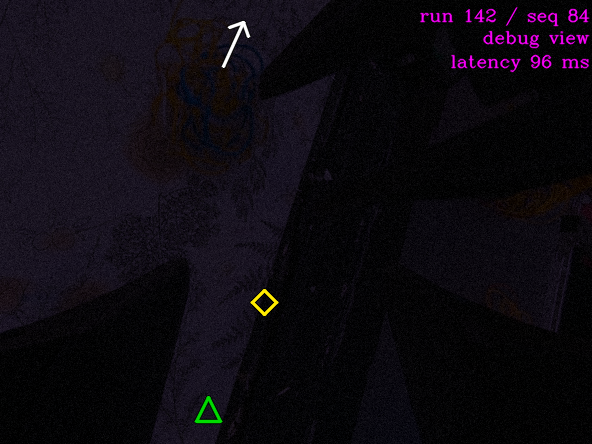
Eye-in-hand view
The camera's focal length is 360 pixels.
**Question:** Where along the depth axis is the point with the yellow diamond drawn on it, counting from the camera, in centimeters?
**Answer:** 28.1

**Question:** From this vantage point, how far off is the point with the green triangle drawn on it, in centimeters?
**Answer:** 25.7

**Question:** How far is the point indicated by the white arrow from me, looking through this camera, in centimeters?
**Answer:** 25.7

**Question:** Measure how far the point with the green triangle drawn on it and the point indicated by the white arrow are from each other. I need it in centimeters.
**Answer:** 27.7

